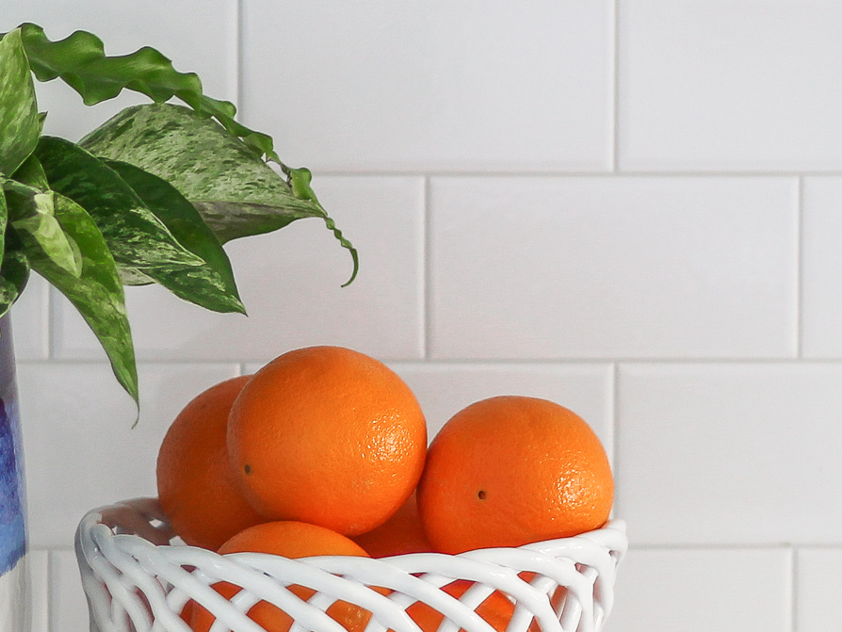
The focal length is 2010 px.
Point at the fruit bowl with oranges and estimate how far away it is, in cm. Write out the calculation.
Location: (354, 591)
Edge pixels: (92, 628), (624, 548)
Span in pixels = √((624 − 92)² + (628 − 548)²) = 538 px
True span ≈ 22.4 cm
Distance from the camera = focal length × true span / span in pixels = 2010 × 22.4 / 538 = 83.7 cm
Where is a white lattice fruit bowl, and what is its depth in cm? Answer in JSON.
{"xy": [380, 589], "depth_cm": 80.1}
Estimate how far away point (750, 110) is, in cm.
102.3
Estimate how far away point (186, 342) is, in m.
1.02
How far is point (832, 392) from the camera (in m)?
1.03
